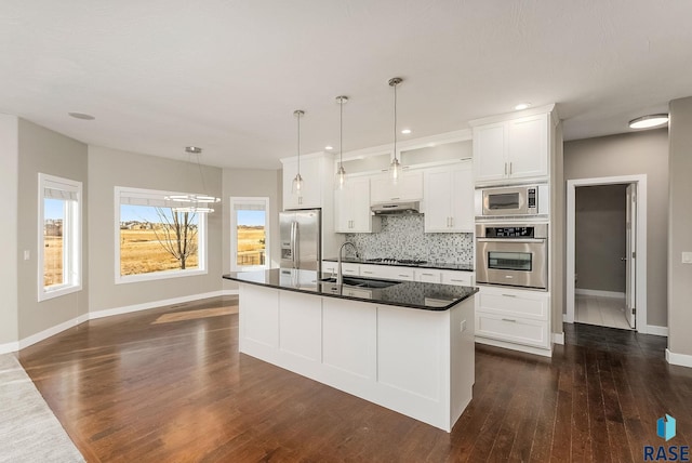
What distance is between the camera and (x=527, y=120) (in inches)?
147

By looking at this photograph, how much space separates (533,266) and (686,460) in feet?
6.51

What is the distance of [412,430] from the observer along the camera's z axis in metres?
2.33

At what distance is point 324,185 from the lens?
5703mm

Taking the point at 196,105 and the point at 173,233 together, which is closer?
the point at 196,105

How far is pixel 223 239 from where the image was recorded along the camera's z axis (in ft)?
23.1

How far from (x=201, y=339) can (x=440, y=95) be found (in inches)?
161

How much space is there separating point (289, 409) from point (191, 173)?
5418mm

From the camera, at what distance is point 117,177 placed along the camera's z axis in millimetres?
5617

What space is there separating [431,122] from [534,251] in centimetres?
197

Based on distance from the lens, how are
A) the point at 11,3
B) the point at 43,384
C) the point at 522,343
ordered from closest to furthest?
the point at 11,3 → the point at 43,384 → the point at 522,343

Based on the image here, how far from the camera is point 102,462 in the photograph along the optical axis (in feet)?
6.61

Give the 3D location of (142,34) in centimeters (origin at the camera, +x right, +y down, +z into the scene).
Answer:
(-142, -138, 229)

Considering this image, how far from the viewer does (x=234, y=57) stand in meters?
2.60

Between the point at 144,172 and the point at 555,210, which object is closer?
the point at 555,210

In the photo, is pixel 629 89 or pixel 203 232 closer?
pixel 629 89

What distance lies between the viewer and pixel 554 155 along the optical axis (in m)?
3.83

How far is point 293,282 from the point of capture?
3150 mm

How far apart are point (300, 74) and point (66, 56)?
72.1 inches

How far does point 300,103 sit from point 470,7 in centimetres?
197

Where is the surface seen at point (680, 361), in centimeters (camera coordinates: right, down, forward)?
(349, 136, 343)

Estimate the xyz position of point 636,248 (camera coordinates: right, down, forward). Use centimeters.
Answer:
(400, 23, 452)

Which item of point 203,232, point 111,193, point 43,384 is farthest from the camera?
point 203,232
